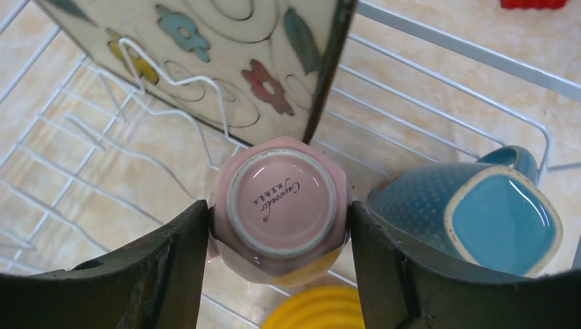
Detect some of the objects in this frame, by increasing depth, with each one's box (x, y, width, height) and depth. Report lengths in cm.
blue mug: [366, 146, 197, 130], 13.5 cm
floral ceramic tile: [36, 0, 320, 145], 15.1 cm
yellow plastic object: [262, 286, 102, 43], 20.4 cm

